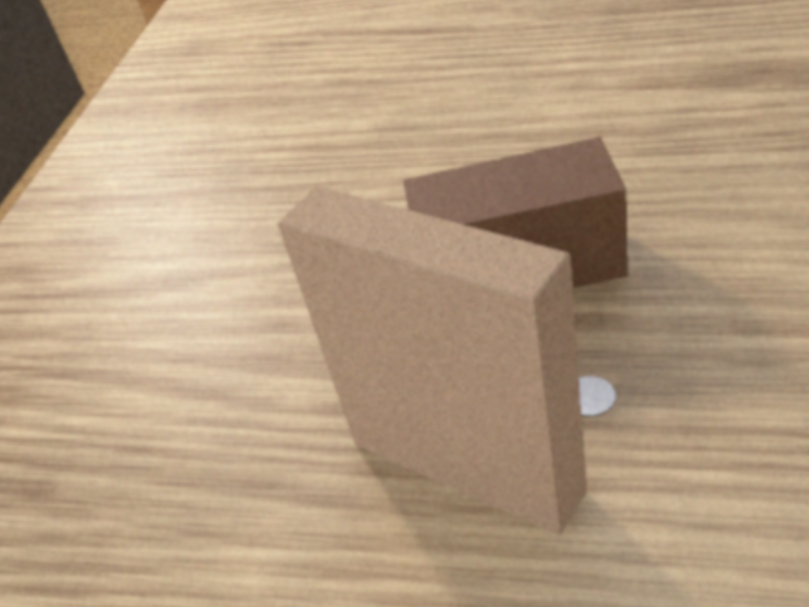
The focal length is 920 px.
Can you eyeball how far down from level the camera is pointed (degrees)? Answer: 42°
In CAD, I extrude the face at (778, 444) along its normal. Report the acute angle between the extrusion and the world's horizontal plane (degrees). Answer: 90°
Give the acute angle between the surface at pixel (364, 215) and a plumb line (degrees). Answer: 90°
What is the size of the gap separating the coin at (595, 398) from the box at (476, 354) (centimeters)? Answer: 3.9 centimeters
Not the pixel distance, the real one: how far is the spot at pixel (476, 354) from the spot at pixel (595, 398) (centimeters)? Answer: 13.0 centimeters
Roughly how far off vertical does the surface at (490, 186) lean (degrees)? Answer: 90°
